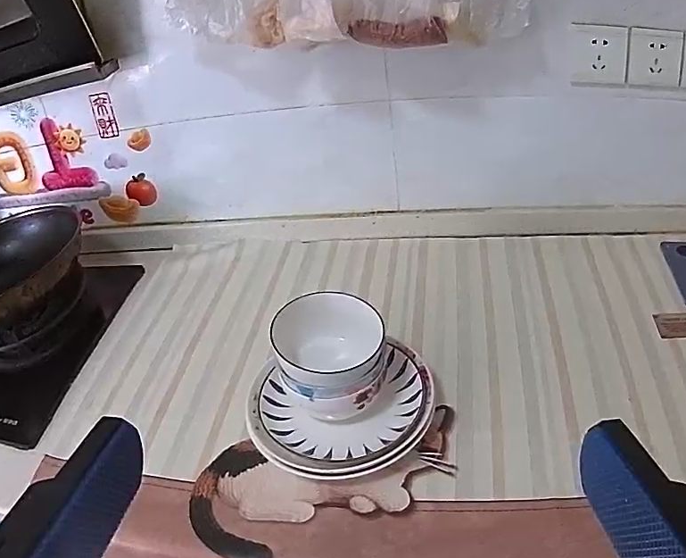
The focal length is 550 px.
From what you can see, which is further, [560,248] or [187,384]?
[560,248]

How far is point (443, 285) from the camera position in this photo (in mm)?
777

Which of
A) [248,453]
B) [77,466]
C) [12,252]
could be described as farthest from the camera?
[12,252]

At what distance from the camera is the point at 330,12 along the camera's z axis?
58.6 centimetres

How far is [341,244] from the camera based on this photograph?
0.890m

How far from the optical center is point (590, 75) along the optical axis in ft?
2.252

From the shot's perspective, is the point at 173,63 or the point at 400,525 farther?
the point at 173,63

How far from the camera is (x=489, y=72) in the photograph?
713 mm

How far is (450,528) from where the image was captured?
18.79 inches

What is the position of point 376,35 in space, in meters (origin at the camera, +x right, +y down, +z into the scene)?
(0.039, -0.292, 0.616)

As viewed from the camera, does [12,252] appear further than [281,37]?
Yes

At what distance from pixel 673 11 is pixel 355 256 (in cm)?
61.2

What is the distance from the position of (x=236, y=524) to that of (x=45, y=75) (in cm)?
66.7

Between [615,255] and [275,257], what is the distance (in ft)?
1.770

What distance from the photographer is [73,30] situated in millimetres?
641

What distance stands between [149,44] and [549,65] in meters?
0.588

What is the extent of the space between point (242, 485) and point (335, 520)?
0.110 meters

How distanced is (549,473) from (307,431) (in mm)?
256

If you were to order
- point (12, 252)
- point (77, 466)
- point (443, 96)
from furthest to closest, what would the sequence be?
1. point (12, 252)
2. point (443, 96)
3. point (77, 466)

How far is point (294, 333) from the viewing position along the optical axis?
1.841 feet

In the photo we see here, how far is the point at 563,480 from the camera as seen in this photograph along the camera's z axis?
0.499m

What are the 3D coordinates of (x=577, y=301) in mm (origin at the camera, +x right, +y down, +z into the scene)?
(321, 32, 708)

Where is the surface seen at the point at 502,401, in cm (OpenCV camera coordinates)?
(18.0, 13.9, 59.6)
